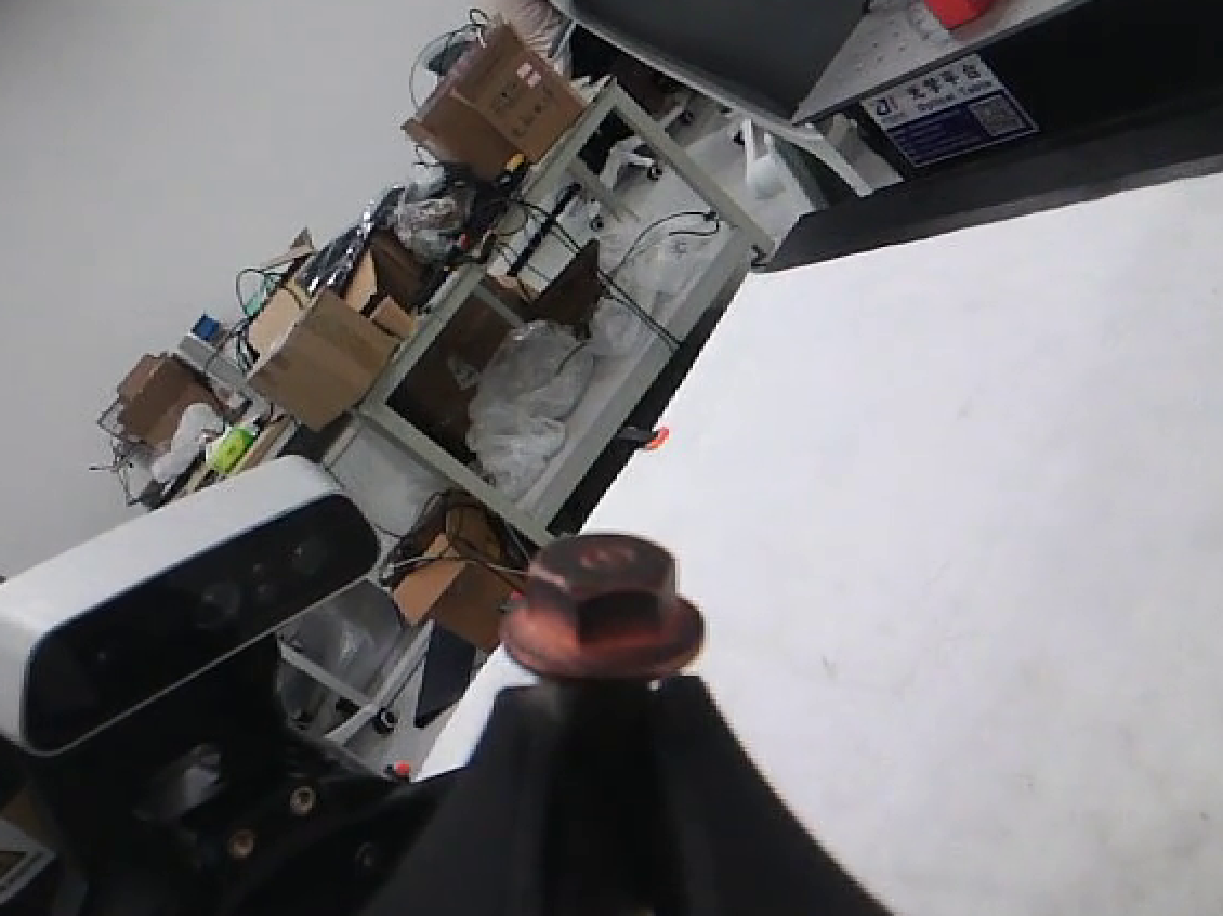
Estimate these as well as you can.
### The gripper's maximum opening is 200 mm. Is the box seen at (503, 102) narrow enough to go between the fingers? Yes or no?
No

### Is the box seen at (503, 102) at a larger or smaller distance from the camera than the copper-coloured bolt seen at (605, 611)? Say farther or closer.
Farther

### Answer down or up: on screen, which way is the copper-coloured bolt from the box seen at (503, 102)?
Down

